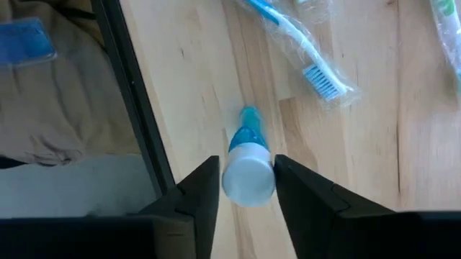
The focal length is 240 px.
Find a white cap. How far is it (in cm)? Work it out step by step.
Location: (248, 177)
Edges: (248, 142), (248, 206)
Size in the image = 206 - 142 = 64 px
Physical size ≈ 2.8 cm
Depth = focal length × physical size / size in the image = 240 × 2.8 / 64 = 10.5 cm
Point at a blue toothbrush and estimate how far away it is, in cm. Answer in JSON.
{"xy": [330, 88], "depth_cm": 16.4}
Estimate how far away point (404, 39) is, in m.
0.16
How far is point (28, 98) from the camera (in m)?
0.33
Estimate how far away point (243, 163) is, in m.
0.10
